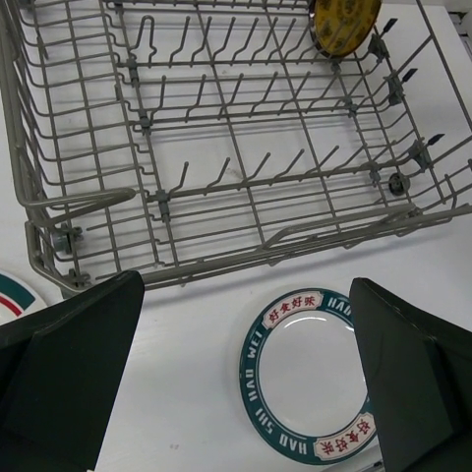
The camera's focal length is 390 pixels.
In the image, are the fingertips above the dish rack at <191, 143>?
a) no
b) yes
a) no
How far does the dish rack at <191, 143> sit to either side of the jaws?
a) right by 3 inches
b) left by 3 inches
b) left by 3 inches
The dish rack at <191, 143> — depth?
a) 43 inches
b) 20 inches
b) 20 inches
